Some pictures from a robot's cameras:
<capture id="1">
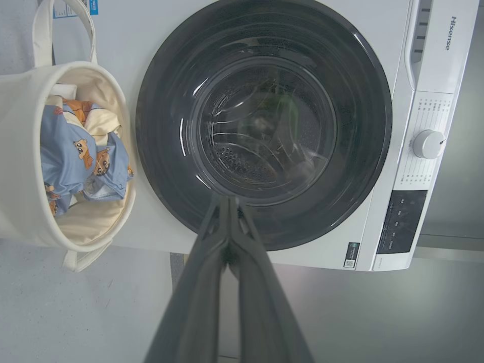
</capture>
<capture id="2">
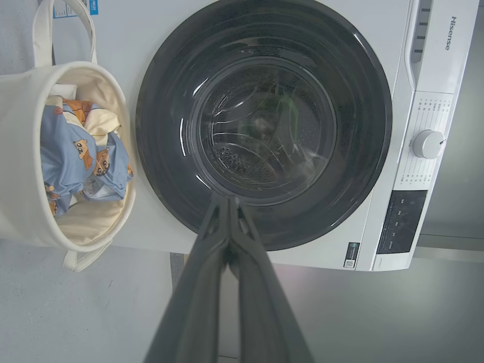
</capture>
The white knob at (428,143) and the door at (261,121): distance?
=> 31.7 centimetres
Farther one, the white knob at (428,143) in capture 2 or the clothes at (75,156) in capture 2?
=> The white knob
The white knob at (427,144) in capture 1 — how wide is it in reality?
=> 5.2 centimetres
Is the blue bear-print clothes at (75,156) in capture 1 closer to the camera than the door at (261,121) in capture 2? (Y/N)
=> Y
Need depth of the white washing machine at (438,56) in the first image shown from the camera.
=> 42.1 centimetres
